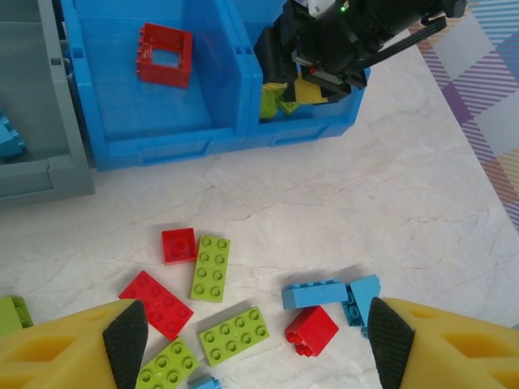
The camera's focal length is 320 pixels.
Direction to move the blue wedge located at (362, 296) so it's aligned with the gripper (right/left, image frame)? Left.
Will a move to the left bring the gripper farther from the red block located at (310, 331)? Yes.
